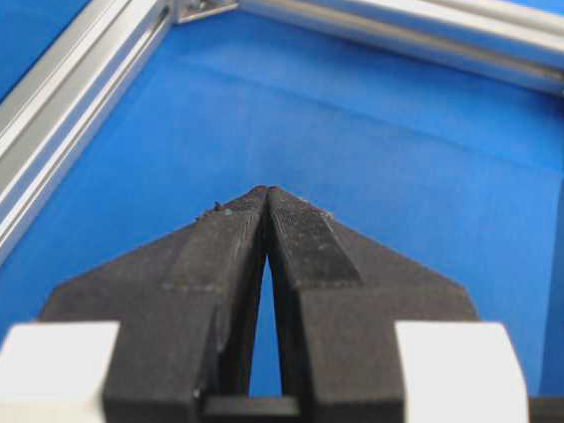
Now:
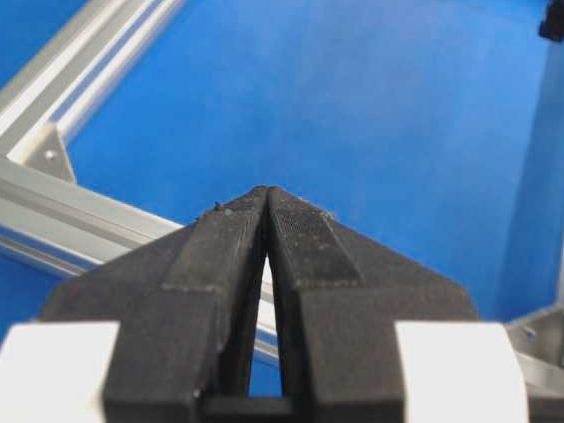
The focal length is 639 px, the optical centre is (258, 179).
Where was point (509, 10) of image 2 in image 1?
[522, 148]
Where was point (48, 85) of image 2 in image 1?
out of view
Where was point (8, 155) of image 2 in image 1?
out of view
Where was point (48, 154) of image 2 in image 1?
out of view
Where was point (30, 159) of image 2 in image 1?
out of view
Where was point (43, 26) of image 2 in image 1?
out of view
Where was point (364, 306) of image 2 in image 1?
on the gripper
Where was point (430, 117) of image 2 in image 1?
hidden
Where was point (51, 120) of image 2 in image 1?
out of view
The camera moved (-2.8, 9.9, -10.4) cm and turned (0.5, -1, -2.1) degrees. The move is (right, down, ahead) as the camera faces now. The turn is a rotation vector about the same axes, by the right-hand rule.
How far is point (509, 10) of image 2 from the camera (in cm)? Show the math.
Match in image 1: (522, 148)
Lens distortion: small
With the camera's turn undone = (522, 148) rotated by (-0.5, 1, 2.1) degrees = (536, 163)
Disparity in y = 163 − 10 = 153 px
Pixels from centre = 163 − 179 = -16 px
Depth = (focal length × move down − pixels from centre × move ahead) ÷ disparity = (639 × 9.9 − (-16) × (-10.4)) ÷ 153 = (6326.1 − 166.4) ÷ 153 = 6159.7 ÷ 153 = 40.3 cm
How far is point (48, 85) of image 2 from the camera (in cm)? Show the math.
Match in image 1: out of view, so can't triangulate
Depth ≈ 31.7 cm
